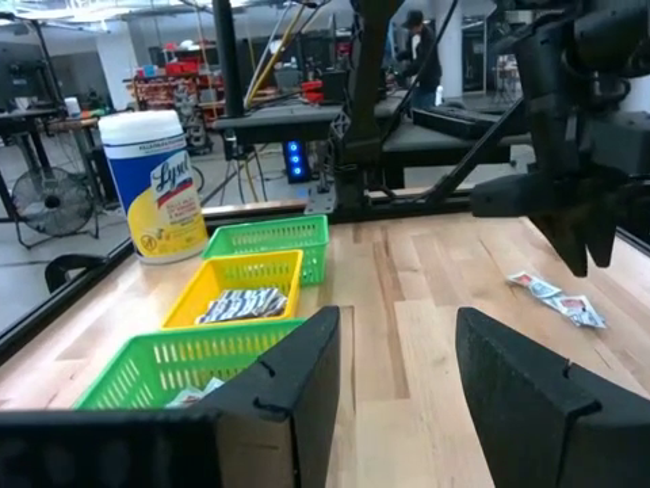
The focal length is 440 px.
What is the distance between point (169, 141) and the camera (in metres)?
0.68

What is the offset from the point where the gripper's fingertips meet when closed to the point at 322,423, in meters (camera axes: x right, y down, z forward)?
(-0.019, 0.014, -0.024)

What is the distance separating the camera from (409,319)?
49.2cm

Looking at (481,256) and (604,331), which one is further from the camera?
(481,256)

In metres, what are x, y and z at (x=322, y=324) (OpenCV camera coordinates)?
(0.000, 0.017, 0.092)

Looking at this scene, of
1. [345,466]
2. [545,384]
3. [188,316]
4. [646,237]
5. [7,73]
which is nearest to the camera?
[545,384]

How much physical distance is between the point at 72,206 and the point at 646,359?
153.76 inches

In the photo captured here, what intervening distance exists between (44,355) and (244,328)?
0.28 meters

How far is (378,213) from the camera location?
0.80m

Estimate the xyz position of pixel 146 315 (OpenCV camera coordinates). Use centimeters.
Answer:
(-22.4, 9.0, 57.3)

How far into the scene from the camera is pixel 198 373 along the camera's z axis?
409 mm

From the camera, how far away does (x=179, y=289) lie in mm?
634

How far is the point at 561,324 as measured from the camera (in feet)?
1.46

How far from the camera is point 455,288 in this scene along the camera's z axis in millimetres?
544

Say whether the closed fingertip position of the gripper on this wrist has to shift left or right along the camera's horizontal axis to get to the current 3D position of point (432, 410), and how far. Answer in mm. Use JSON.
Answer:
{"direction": "right", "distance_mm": 71}

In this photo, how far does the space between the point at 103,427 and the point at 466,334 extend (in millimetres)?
76

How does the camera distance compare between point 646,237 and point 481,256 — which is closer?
point 481,256

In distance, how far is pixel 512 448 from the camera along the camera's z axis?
0.07 metres

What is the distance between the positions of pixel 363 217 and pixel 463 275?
281 millimetres

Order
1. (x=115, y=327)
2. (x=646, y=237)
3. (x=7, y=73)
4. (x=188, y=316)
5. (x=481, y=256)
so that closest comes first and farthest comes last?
1. (x=188, y=316)
2. (x=115, y=327)
3. (x=481, y=256)
4. (x=646, y=237)
5. (x=7, y=73)

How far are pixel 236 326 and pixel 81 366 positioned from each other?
8.31 inches

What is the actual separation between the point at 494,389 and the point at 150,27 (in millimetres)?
4876

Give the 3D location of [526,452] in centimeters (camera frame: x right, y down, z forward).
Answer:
(3.3, 3.4, 6.8)

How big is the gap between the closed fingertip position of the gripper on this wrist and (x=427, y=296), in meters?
0.44

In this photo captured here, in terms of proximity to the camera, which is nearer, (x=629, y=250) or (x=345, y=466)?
(x=345, y=466)

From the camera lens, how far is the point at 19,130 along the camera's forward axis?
3.36 metres

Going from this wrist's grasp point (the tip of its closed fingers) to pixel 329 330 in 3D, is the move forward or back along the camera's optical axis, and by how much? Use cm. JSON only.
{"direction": "back", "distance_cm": 1.9}
